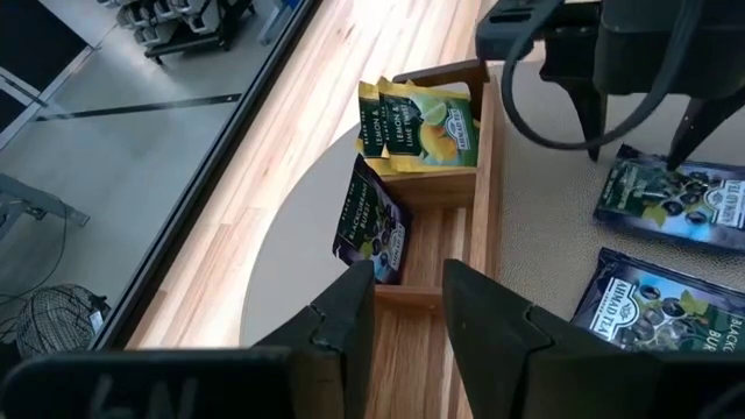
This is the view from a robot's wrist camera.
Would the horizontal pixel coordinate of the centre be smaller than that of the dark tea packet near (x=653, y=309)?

Yes

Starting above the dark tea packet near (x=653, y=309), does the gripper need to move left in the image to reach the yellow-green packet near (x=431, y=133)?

Yes

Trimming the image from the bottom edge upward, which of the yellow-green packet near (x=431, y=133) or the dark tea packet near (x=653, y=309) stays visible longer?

The yellow-green packet

